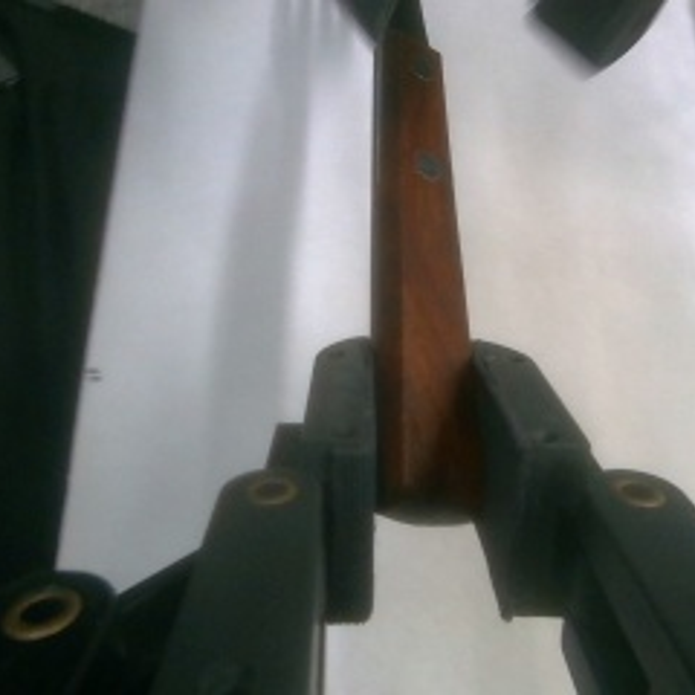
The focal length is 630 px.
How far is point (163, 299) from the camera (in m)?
0.14
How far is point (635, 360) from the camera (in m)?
0.19
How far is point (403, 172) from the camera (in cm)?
9.2
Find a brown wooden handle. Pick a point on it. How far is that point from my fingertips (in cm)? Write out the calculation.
Where the fingertips would meet: pixel (413, 384), depth ~ 11.2 cm
Brown wooden handle: pixel (421, 340), depth ~ 8.0 cm
Forward = object depth - fingertip depth = 8.0 - 11.2 = -3.2 cm
Right of the fingertips ~ -0.2 cm
Down from the fingertips ~ -0.7 cm
Distance = sqrt(forward**2 + right**2 + down**2) = sqrt((-3.2)**2 + (-0.2)**2 + (-0.7)**2) = 3.3 cm
